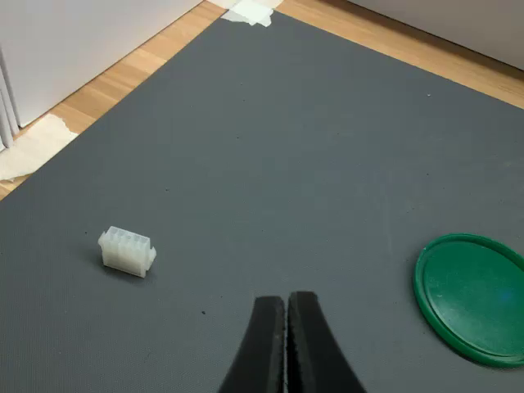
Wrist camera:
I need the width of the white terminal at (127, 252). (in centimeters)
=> 3.1 centimeters.
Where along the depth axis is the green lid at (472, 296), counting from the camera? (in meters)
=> 0.300 meters.
